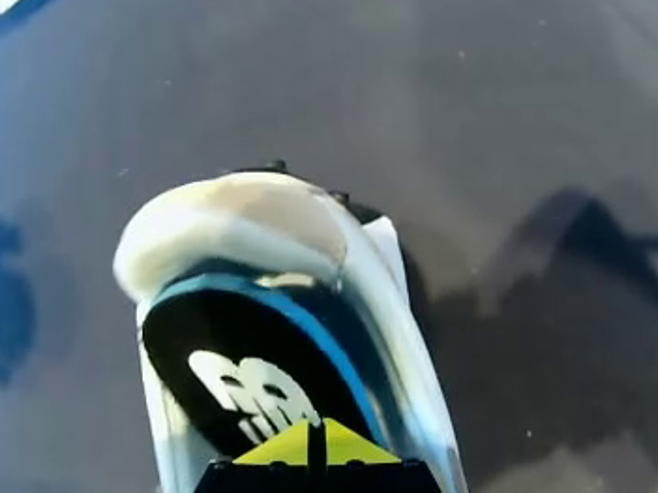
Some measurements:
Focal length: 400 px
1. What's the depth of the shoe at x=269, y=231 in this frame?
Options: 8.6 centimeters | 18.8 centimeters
8.6 centimeters
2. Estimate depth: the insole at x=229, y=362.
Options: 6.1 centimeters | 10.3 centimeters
10.3 centimeters
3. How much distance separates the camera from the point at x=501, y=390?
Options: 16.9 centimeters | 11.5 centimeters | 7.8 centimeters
16.9 centimeters
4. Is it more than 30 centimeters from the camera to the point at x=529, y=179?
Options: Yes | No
No
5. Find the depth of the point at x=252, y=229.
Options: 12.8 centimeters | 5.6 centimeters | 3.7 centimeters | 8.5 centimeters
8.5 centimeters
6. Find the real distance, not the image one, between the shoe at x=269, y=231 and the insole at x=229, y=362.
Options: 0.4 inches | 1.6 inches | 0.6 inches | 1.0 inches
1.6 inches
